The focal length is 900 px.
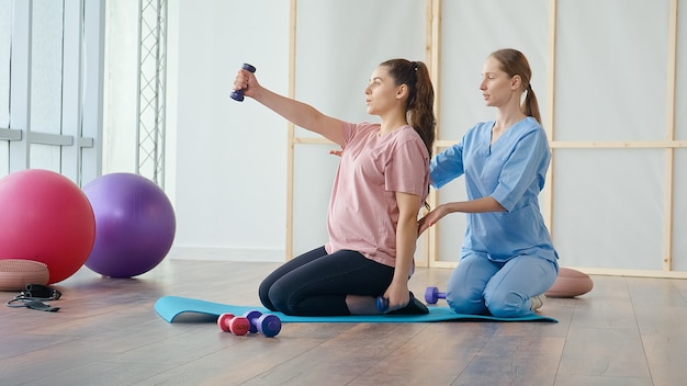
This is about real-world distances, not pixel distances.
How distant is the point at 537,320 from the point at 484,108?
2792 millimetres

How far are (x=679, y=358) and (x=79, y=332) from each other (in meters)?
1.85

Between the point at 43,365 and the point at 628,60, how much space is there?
14.6ft

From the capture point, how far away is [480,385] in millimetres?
2154

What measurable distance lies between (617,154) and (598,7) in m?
0.95

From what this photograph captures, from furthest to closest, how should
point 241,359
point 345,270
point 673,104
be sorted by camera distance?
point 673,104
point 345,270
point 241,359

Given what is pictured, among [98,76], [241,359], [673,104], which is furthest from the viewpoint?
[98,76]

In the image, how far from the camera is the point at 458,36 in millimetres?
6020

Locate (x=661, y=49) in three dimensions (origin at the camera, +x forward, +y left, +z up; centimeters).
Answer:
(568, -200, 90)

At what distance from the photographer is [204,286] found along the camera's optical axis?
4.45m

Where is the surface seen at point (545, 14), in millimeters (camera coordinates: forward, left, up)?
(5879, -1320, 1163)

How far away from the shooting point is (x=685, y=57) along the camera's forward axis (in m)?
5.66

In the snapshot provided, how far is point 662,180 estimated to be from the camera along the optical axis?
5.65 meters

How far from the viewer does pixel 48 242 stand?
4098 mm

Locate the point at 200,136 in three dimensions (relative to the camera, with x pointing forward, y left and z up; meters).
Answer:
(6.34, 1.01, 0.40)

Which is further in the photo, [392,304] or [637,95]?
[637,95]

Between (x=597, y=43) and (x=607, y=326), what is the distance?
116 inches

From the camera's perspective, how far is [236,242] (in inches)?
248

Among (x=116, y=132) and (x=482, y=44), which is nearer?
(x=482, y=44)

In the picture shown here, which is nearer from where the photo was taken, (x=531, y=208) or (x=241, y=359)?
(x=241, y=359)

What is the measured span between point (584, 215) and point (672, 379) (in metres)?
3.53

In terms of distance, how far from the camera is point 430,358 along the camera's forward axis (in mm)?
2525

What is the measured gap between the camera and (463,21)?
237 inches
